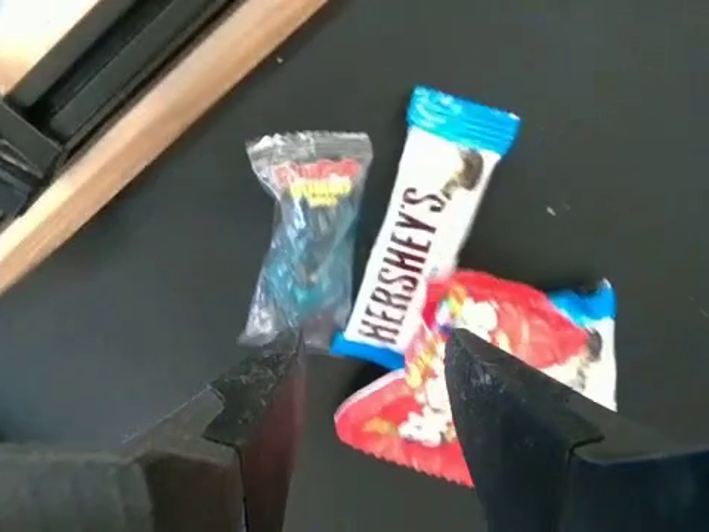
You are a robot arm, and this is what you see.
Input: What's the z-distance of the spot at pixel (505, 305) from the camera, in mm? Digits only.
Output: 149
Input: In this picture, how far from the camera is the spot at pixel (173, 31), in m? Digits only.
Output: 0.139
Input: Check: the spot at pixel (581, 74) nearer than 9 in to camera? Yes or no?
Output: Yes.
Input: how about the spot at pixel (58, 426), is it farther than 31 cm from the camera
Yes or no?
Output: No.
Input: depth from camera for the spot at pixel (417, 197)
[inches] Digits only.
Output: 5.9
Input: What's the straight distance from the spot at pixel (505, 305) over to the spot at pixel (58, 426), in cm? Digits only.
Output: 16.4
